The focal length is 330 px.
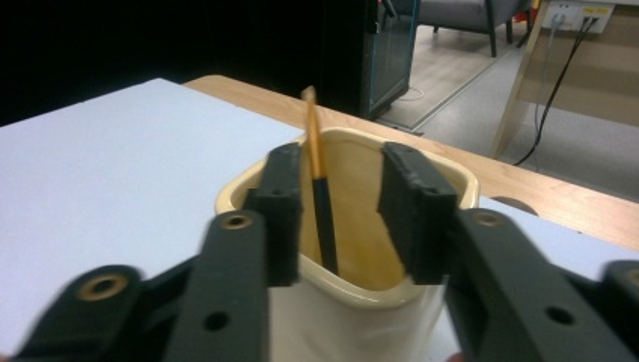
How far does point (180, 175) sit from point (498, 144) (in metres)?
1.479

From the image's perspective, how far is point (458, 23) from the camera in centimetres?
288.5

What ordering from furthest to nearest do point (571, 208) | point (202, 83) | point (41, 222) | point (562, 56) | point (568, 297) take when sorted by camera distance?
point (562, 56), point (202, 83), point (571, 208), point (41, 222), point (568, 297)

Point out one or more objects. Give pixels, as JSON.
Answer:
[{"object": "brush", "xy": [321, 187]}]

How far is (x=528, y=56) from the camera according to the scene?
120.7cm

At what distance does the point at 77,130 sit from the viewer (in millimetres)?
410

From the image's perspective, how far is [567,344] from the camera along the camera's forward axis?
4.4cm

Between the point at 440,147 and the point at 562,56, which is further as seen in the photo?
the point at 562,56

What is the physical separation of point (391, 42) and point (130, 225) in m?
1.690

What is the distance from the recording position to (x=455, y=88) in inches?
90.33

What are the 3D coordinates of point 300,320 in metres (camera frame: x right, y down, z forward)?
(-0.006, 0.043, 0.101)

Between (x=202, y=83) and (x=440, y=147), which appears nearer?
(x=440, y=147)

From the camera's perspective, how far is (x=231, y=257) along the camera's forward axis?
61mm

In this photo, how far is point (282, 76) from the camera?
1402mm

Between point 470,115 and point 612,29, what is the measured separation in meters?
0.949

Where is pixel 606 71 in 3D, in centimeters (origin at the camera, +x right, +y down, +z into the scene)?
(95.0, -36.0, 107.5)

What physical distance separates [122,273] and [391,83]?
1.967 m

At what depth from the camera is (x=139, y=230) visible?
0.267m
